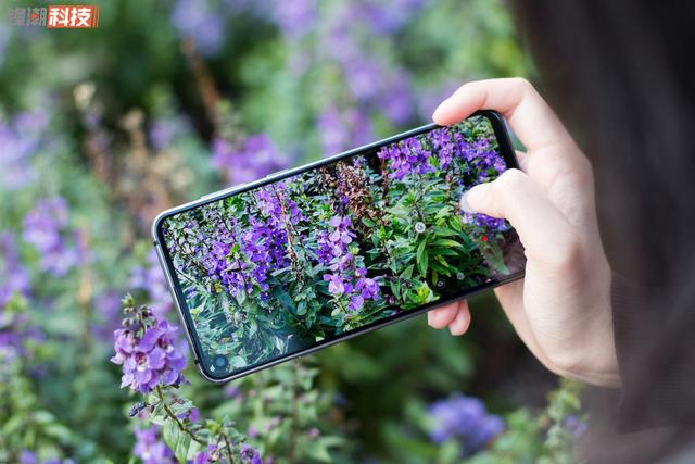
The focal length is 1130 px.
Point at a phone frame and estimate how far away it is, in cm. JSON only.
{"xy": [282, 175], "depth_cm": 49.0}
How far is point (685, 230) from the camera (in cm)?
38.6
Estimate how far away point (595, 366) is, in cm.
48.5
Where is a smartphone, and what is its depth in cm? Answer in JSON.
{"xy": [338, 245], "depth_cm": 49.7}
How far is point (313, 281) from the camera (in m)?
0.49
